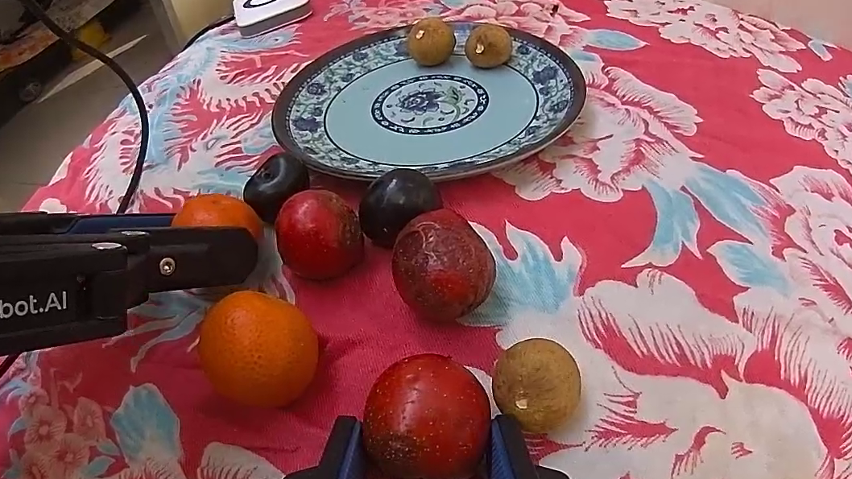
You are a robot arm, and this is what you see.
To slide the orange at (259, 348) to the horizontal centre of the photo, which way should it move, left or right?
Right

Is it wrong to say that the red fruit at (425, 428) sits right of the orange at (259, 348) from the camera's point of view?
No

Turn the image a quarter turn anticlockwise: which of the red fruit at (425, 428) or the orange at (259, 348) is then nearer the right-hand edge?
The red fruit

